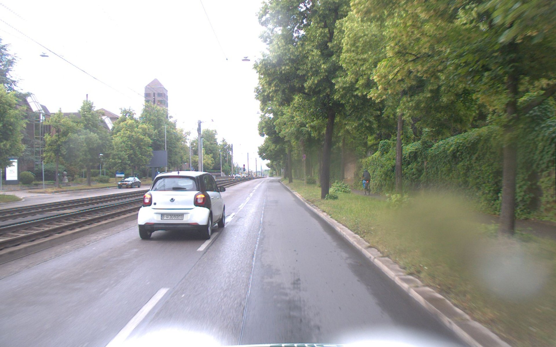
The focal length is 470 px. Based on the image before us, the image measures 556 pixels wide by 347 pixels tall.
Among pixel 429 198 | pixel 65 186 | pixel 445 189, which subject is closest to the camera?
pixel 445 189

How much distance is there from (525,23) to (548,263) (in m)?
3.28

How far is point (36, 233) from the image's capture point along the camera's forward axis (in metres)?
12.8

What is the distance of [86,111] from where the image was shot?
5670 cm

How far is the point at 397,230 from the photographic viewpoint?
10270mm

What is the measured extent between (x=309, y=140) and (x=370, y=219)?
27.2m

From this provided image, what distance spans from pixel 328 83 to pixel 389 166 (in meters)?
9.09

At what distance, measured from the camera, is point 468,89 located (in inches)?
570

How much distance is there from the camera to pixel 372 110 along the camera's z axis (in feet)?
64.6

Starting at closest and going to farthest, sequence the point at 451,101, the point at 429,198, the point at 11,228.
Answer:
the point at 11,228 < the point at 451,101 < the point at 429,198

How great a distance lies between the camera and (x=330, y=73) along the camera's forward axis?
19994 millimetres

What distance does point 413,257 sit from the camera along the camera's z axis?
7.25 m

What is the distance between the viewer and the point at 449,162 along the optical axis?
19345mm

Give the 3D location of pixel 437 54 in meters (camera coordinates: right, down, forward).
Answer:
(3.70, -2.64, 11.14)

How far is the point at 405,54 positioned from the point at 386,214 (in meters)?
4.55

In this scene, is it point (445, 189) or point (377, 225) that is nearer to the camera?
point (377, 225)

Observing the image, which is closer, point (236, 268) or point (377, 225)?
point (236, 268)

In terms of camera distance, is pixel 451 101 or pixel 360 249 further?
pixel 451 101

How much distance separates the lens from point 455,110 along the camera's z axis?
1585 cm

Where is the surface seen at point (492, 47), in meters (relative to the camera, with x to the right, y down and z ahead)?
(3.76, -2.11, 8.37)

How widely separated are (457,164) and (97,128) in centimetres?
4818

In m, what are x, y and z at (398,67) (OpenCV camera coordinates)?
(2.88, -2.45, 11.60)

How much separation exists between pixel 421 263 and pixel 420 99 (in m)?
9.06
